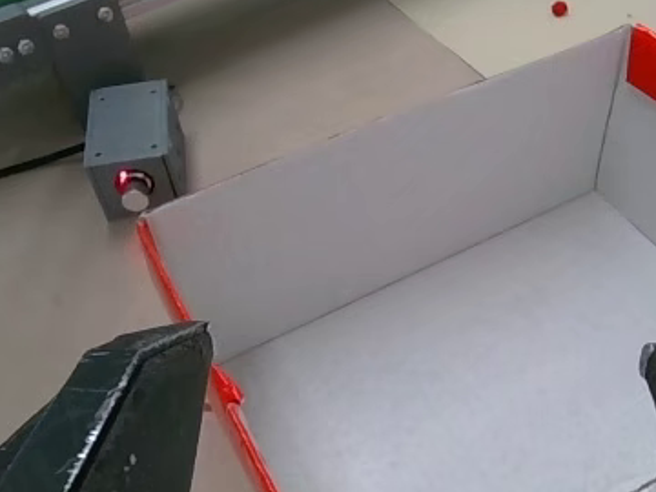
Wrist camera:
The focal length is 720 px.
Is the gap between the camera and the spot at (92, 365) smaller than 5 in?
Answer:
Yes.
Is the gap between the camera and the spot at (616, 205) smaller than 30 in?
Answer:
Yes.
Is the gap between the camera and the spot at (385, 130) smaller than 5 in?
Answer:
No.
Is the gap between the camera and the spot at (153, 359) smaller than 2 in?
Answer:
No.
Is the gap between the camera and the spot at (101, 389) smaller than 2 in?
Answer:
No.
